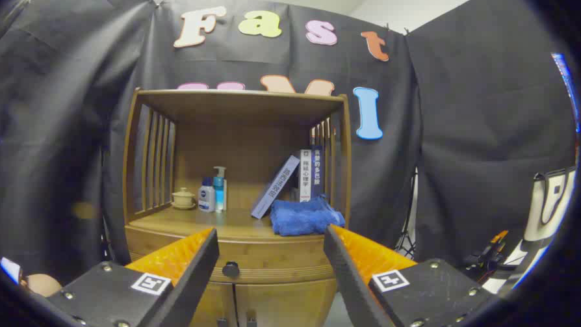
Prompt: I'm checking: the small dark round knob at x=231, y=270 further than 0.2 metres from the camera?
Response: yes

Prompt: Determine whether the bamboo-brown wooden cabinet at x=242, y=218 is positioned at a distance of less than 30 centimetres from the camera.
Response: no

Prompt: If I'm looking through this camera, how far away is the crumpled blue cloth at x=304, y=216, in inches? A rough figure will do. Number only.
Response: 19

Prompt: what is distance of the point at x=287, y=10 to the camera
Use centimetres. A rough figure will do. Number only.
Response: 102

